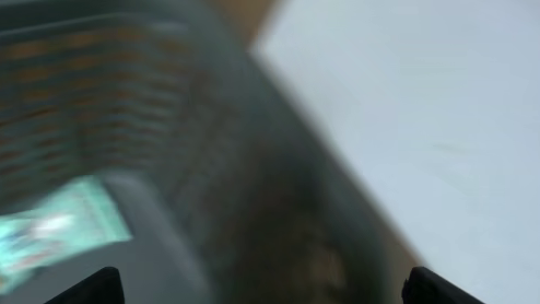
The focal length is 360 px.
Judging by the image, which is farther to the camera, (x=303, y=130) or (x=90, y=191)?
(x=90, y=191)

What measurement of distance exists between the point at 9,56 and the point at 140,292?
259 millimetres

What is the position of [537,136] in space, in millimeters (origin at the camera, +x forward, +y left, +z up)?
(413, -307, 18)

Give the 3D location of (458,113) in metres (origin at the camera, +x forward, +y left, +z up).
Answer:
(0.464, -0.244, 0.050)

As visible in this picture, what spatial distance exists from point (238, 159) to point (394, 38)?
0.32 metres

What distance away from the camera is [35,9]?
22.4 centimetres

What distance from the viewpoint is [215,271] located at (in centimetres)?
39.8

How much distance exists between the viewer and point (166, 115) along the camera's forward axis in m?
0.34

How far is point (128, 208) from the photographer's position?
41.0 centimetres

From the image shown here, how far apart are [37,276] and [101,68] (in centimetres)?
22.1

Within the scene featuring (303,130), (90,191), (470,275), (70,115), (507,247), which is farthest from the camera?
(470,275)

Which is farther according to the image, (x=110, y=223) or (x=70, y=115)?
(x=110, y=223)

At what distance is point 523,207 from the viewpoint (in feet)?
1.48

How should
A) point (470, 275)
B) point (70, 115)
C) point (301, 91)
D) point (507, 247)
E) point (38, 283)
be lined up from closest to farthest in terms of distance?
point (70, 115) → point (38, 283) → point (507, 247) → point (470, 275) → point (301, 91)

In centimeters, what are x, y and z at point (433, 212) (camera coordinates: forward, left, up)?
(54.4, -24.9, -9.3)

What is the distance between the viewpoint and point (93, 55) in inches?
10.94

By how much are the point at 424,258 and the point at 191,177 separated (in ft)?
1.42

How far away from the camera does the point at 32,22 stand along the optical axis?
0.23 m

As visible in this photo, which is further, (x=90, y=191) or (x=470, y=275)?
(x=470, y=275)

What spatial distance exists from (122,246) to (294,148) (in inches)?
9.91

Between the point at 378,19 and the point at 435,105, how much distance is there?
140mm

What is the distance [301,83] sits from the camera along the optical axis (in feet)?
2.08

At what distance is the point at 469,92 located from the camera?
1.465ft
